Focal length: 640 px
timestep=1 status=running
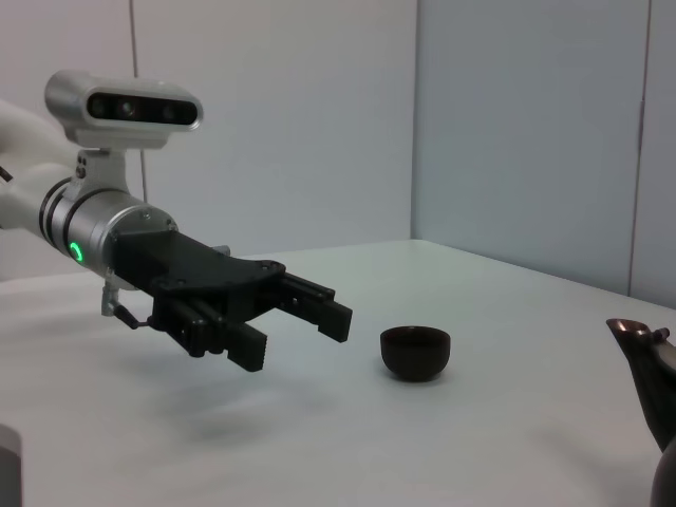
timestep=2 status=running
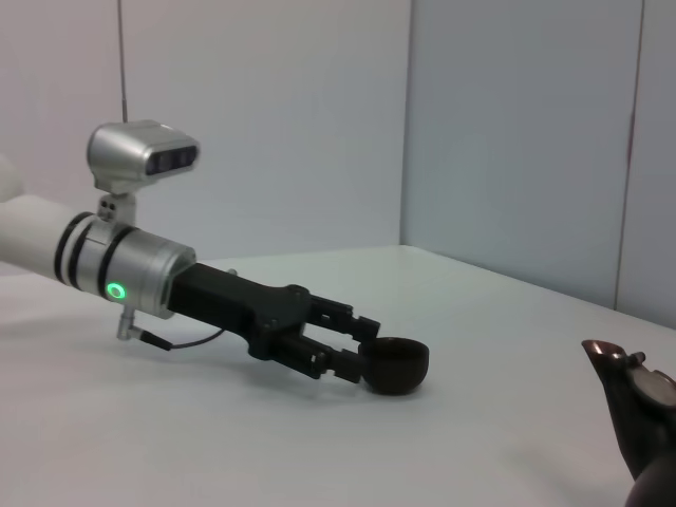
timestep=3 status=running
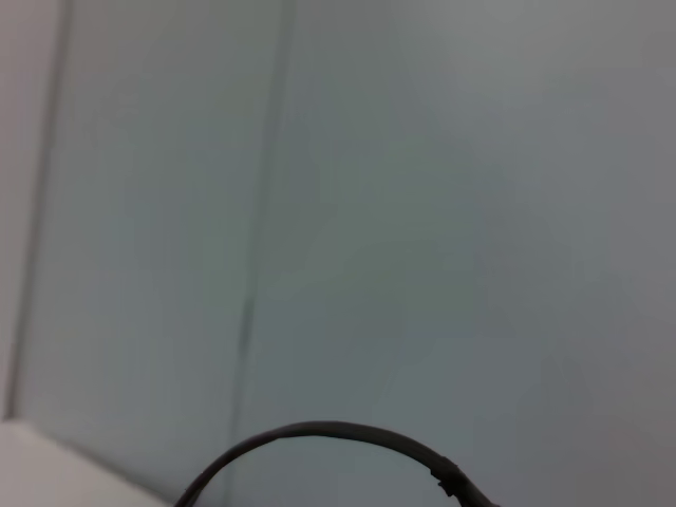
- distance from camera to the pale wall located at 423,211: 462mm.
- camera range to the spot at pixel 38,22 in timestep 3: 739mm.
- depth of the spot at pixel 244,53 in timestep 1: 808mm.
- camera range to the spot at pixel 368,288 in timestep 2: 731mm.
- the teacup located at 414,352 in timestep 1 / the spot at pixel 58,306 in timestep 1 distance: 379mm.
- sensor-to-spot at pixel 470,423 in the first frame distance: 394mm.
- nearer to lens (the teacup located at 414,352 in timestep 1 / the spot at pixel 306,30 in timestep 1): The teacup located at 414,352 in timestep 1.
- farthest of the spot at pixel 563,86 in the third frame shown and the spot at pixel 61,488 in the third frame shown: The spot at pixel 61,488 in the third frame shown.
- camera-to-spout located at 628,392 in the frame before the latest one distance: 278mm.
